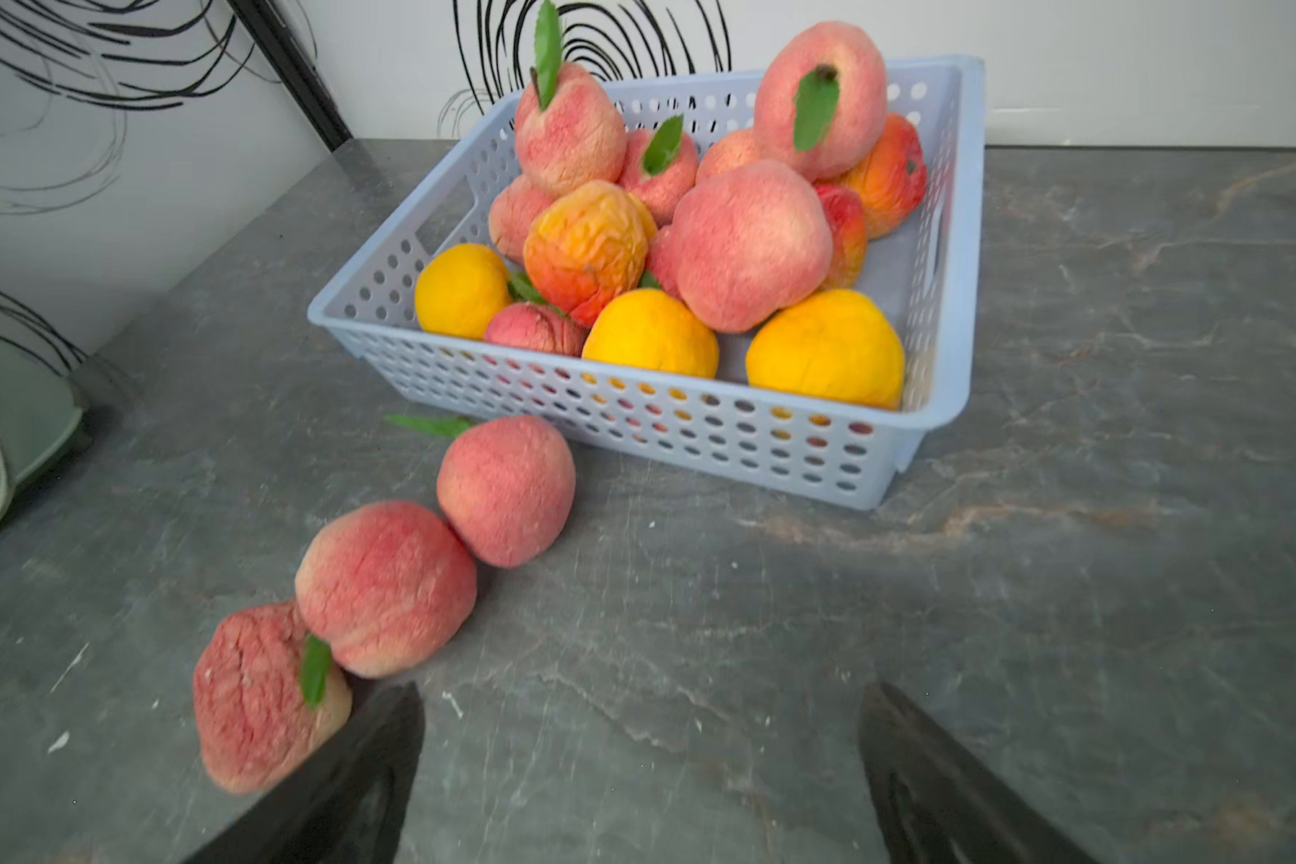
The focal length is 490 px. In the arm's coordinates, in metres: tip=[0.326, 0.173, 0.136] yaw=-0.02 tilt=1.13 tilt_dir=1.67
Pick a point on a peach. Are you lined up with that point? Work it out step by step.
Peach: pixel (387, 572)
Where the gripper would land, going straight down: (717, 768)
Offset right in the image ≈ -0.125 m
Offset up in the image ≈ 0.061 m
Image right, in the arm's axes = (cos(yaw), sin(yaw)) = (cos(-0.02), sin(-0.02)) = (1.000, -0.020)
Image up, in the arm's axes = (-sin(yaw), cos(yaw)) = (0.020, 1.000)
Move = offset right * image right + offset up * image up = -0.125 * (1.000, -0.020) + 0.061 * (0.020, 1.000) = (-0.124, 0.064) m
New position = tip + move = (0.326, 0.173) + (-0.124, 0.064) = (0.202, 0.237) m
Length of the move = sqrt((-0.124)^2 + 0.064^2) = 0.140 m
Lined up (within 0.02 m)? 0.140 >= 0.02, so no
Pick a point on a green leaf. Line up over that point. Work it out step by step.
Green leaf: pixel (815, 100)
Where the gripper would land, going straight down: (717, 768)
Offset right in the image ≈ 0.080 m
Offset up in the image ≈ 0.241 m
Image right, in the arm's axes = (cos(yaw), sin(yaw)) = (cos(-0.02), sin(-0.02)) = (1.000, -0.020)
Image up, in the arm's axes = (-sin(yaw), cos(yaw)) = (0.020, 1.000)
Move = offset right * image right + offset up * image up = 0.080 * (1.000, -0.020) + 0.241 * (0.020, 1.000) = (0.085, 0.239) m
New position = tip + move = (0.326, 0.173) + (0.085, 0.239) = (0.411, 0.412) m
Length of the move = sqrt(0.085^2 + 0.239^2) = 0.254 m
Lined up already (within 0.02 m)? 0.254 >= 0.02, so no
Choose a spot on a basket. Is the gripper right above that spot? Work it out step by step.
Basket: pixel (820, 449)
Where the gripper would land, going straight down: (717, 768)
Offset right in the image ≈ 0.057 m
Offset up in the image ≈ 0.101 m
Image right, in the arm's axes = (cos(yaw), sin(yaw)) = (cos(-0.02), sin(-0.02)) = (1.000, -0.020)
Image up, in the arm's axes = (-sin(yaw), cos(yaw)) = (0.020, 1.000)
Move = offset right * image right + offset up * image up = 0.057 * (1.000, -0.020) + 0.101 * (0.020, 1.000) = (0.059, 0.100) m
New position = tip + move = (0.326, 0.173) + (0.059, 0.100) = (0.385, 0.273) m
Length of the move = sqrt(0.059^2 + 0.100^2) = 0.116 m
Lined up (within 0.02 m)? 0.116 >= 0.02, so no
